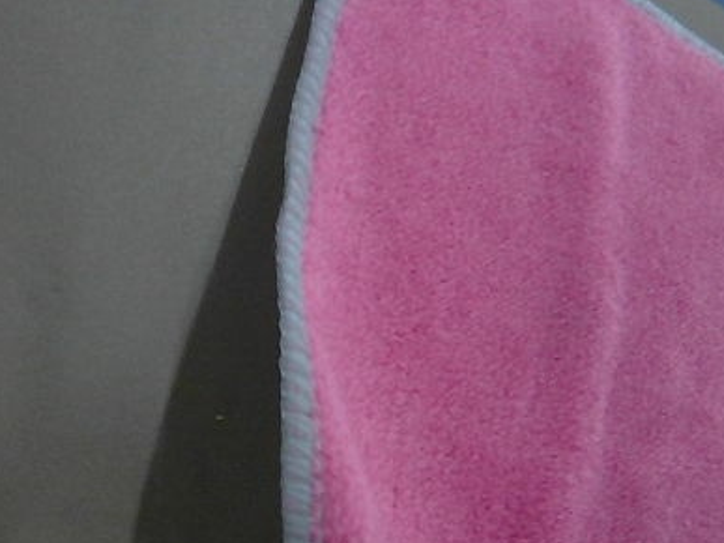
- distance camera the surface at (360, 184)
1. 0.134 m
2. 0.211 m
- 2. 0.211 m
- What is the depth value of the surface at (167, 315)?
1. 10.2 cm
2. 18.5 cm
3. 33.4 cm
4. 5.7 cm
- 2. 18.5 cm
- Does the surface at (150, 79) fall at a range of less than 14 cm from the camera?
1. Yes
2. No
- 2. No
